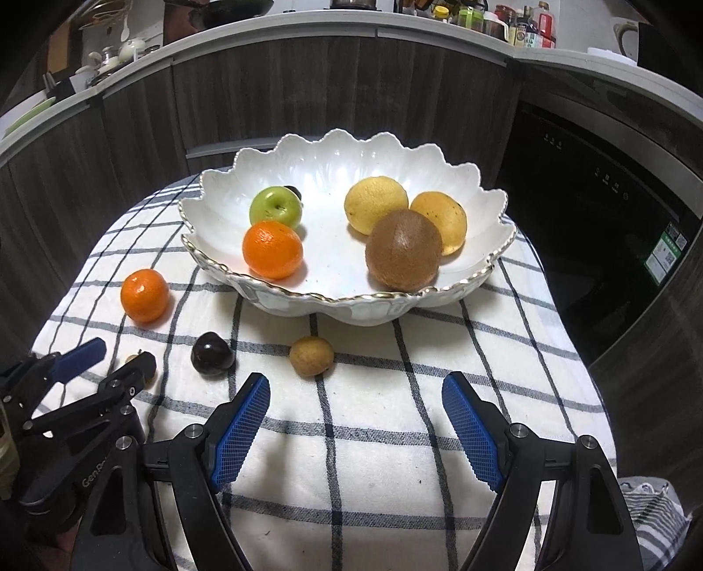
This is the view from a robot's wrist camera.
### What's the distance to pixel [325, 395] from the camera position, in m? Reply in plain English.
Along the camera's viewing axis, pixel [325, 395] is 0.160 m out.

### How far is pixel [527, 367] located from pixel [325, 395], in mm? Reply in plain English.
The straight-line distance between pixel [527, 367] and pixel [325, 395] is 152 mm.

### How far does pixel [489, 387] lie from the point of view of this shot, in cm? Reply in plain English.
From the lens, pixel [489, 387] is about 16.5 cm away.

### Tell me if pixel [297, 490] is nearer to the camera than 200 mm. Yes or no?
yes

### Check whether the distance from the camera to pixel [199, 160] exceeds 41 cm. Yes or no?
yes

